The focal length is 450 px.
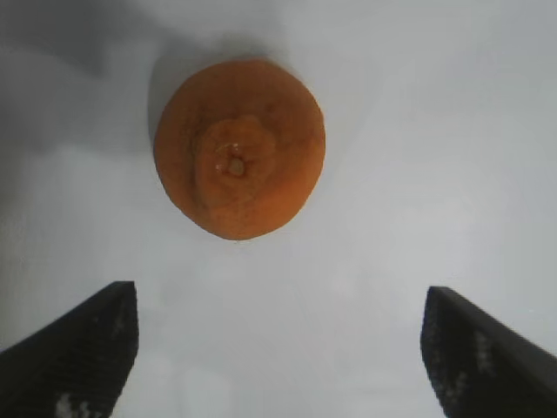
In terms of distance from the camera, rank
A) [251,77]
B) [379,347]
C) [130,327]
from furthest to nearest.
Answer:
[379,347] → [251,77] → [130,327]

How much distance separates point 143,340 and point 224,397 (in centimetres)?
6.0

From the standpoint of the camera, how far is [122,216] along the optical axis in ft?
0.823

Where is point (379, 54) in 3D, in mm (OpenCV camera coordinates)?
(51, -76, 235)

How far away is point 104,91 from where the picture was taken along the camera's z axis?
239 mm

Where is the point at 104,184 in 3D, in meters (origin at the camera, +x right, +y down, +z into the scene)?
(-0.098, -0.008, 0.248)

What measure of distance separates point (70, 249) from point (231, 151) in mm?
134

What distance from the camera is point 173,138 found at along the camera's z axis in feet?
0.706

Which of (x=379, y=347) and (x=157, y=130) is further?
(x=379, y=347)

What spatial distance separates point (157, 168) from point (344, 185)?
0.331 feet

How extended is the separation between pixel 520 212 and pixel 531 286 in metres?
0.044

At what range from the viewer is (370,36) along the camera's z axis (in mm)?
233

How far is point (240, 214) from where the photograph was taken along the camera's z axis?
0.662 ft

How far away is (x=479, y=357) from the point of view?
9.3 cm

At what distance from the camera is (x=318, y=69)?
9.29 inches

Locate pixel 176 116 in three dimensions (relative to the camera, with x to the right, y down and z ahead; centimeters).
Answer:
(-5.0, -3.9, 21.2)

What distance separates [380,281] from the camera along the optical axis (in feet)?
0.839

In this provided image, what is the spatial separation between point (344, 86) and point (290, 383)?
17.5 cm

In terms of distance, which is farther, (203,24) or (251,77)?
(203,24)

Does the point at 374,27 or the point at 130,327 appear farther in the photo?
the point at 374,27

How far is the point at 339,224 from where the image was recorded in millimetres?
250

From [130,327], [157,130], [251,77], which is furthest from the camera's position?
[157,130]

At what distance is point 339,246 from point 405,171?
2.16 inches
